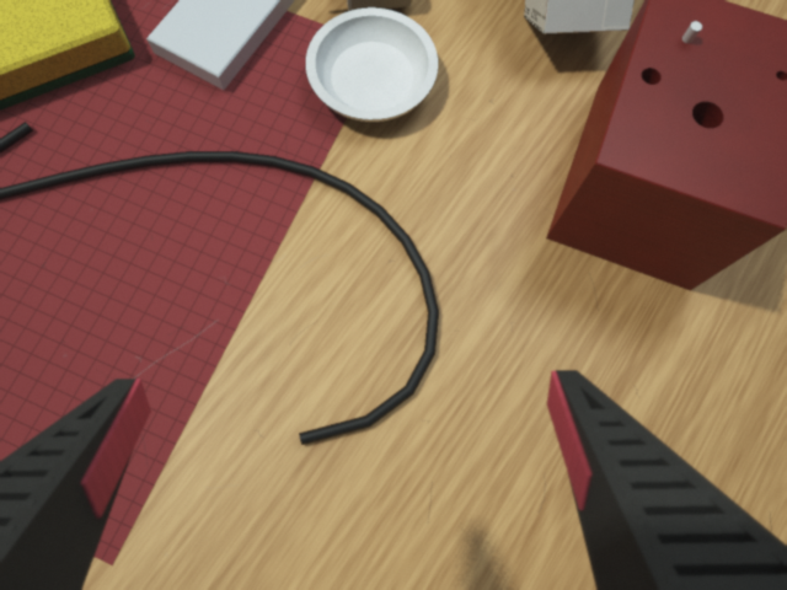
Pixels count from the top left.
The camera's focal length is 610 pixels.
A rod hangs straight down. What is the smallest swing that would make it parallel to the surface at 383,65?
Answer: 90°.
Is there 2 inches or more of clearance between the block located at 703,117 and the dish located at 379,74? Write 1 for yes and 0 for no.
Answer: 1
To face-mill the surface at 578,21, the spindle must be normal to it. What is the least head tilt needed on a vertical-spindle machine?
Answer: 52°.
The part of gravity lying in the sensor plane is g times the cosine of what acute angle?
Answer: 73°.
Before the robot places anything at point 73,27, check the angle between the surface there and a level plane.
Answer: 0°.
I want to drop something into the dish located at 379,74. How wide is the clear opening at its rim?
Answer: 2 inches.
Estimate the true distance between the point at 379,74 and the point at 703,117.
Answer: 6 inches.
